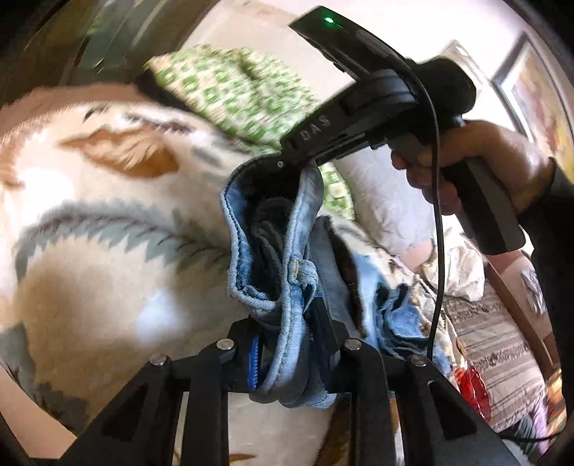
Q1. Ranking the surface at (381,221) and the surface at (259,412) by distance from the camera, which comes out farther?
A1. The surface at (381,221).

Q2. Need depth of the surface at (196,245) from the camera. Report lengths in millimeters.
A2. 162 millimeters.

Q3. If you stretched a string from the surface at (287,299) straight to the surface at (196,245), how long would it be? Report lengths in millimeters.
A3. 102 millimeters.

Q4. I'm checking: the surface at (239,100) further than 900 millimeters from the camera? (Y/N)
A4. N.

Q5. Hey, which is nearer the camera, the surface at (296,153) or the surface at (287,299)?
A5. The surface at (287,299).

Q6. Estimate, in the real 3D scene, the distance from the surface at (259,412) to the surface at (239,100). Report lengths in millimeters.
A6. 558 millimeters.

